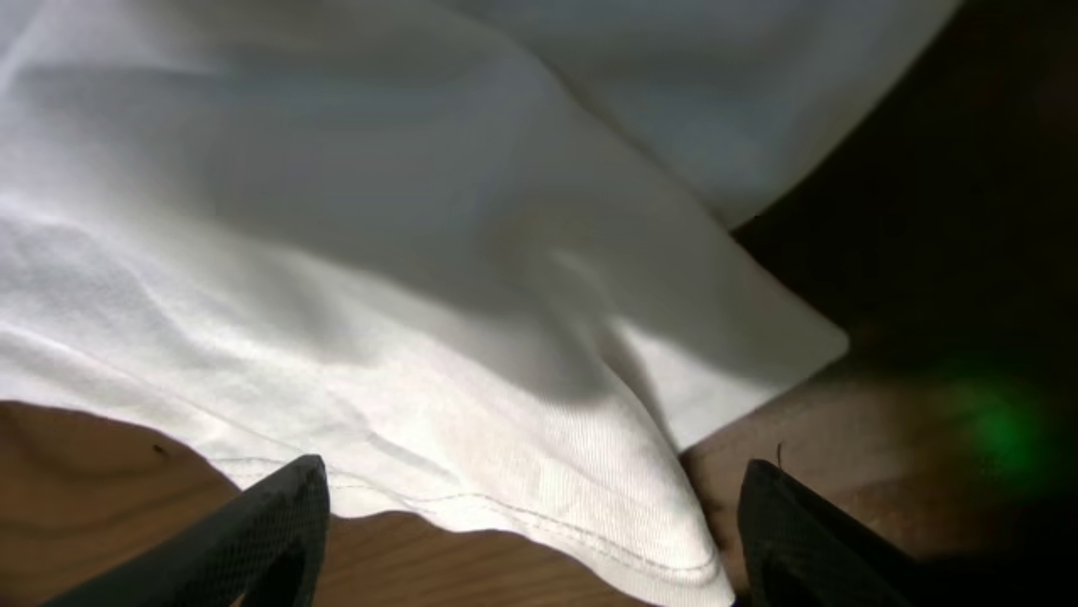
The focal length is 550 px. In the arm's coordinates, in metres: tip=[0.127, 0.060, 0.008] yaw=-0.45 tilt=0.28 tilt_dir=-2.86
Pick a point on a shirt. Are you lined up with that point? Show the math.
Shirt: pixel (507, 339)
Where the gripper would land: (550, 432)
Offset right in the picture: about -0.009 m
Offset up in the picture: about 0.020 m
Picture right, in the arm's axes = (cos(yaw), sin(yaw)) = (cos(-0.45), sin(-0.45)) = (0.900, -0.435)
Picture up, in the arm's axes = (-sin(yaw), cos(yaw)) = (0.435, 0.900)
Move = offset right * picture right + offset up * picture up = -0.009 * (0.900, -0.435) + 0.020 * (0.435, 0.900) = (0.001, 0.022) m
Target = tip + move = (0.127, 0.060) + (0.001, 0.022) = (0.128, 0.082) m
Length of the move = sqrt(0.001^2 + 0.022^2) = 0.022 m
Lined up (within 0.02 m)? 0.022 >= 0.02, so no
